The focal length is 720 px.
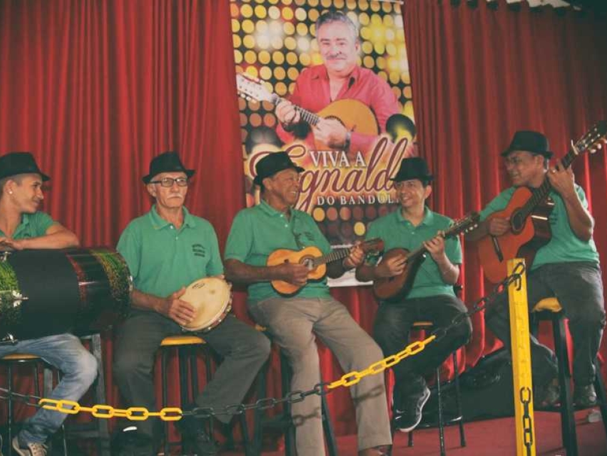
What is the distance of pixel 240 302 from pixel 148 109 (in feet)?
4.60

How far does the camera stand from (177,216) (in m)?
4.21

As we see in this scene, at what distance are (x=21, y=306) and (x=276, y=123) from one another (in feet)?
7.64

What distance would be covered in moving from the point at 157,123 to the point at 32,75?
82 centimetres

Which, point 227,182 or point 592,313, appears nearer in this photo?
point 592,313

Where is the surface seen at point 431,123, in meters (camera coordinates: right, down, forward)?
(0.98, -0.80, 5.54)

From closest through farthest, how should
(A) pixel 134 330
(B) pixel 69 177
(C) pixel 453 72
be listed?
1. (A) pixel 134 330
2. (B) pixel 69 177
3. (C) pixel 453 72

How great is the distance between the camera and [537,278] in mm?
4320

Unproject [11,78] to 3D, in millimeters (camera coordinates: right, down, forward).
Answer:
(-1814, -931, 4426)

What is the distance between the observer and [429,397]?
5.00 m

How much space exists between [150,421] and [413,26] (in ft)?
11.7

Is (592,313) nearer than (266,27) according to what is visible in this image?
Yes

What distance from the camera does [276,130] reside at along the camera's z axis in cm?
499

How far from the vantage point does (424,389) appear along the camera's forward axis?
166 inches

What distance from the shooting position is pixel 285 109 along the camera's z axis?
5.03 m

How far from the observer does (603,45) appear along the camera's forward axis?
6156 mm

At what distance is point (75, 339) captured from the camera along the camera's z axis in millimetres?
3648

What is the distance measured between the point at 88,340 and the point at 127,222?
2.95ft

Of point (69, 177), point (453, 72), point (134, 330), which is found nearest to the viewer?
point (134, 330)

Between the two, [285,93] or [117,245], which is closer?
[117,245]

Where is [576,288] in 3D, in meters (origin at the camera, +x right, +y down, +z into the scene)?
(1.54, 0.34, 4.10)

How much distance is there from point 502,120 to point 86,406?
381cm

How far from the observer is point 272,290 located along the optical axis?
412 cm
